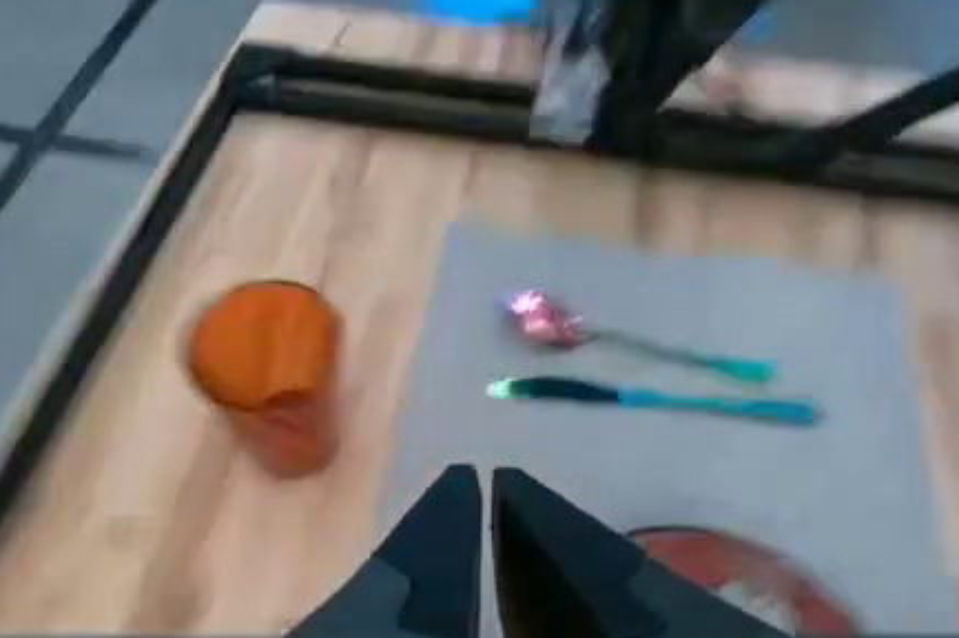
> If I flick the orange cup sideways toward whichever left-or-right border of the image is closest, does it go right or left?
left
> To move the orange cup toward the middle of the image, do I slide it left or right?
right
